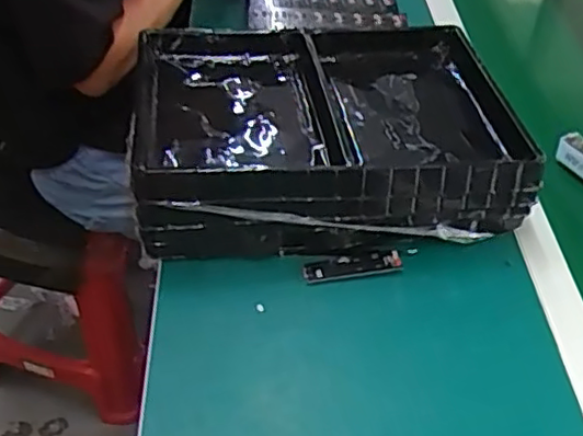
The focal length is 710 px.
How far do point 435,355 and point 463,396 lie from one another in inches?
1.63

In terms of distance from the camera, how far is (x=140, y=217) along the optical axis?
2.085ft

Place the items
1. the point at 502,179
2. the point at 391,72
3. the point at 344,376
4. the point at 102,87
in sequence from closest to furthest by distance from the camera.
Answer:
the point at 344,376, the point at 502,179, the point at 391,72, the point at 102,87

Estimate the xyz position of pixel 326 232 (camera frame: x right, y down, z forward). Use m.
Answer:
(0.032, 0.014, 0.664)

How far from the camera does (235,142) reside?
2.321 ft

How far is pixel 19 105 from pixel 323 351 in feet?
2.11

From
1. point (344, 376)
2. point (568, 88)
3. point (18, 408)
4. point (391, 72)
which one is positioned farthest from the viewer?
point (568, 88)

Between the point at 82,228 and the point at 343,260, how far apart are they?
1.954ft

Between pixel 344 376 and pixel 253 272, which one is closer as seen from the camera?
pixel 344 376

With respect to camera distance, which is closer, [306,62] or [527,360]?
[527,360]

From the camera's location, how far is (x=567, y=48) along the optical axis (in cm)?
153.0

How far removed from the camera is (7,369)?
4.629ft

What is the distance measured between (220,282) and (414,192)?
0.20 m

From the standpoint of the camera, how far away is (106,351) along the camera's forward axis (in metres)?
1.25

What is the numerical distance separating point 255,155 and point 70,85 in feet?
1.19

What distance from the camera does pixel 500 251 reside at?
0.69 meters

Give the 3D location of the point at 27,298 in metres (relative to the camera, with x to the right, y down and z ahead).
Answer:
(-0.582, 0.179, 1.603)

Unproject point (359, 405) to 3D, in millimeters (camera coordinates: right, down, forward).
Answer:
(55, 150, 560)

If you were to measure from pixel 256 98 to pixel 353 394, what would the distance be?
14.47 inches

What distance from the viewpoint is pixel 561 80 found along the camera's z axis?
1.60 metres

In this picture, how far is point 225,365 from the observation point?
1.904 feet

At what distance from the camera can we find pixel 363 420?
1.814 ft

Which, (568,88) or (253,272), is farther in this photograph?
(568,88)
